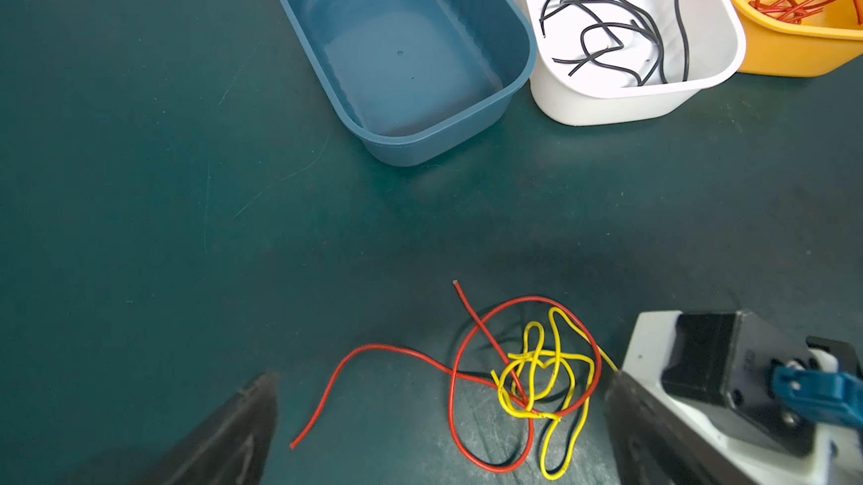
To reach the yellow tub located at column 801, row 51, does the blue tub located at column 416, row 37 need to go left or right, judging by the image?
Answer:
right
To increase the distance from the blue tub located at column 416, row 37, which vertical direction in the image should the gripper take?
Answer:
down
